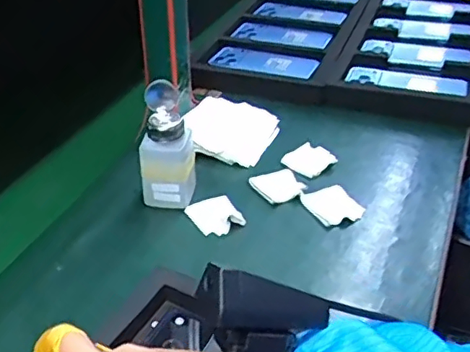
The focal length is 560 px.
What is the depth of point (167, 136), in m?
0.591
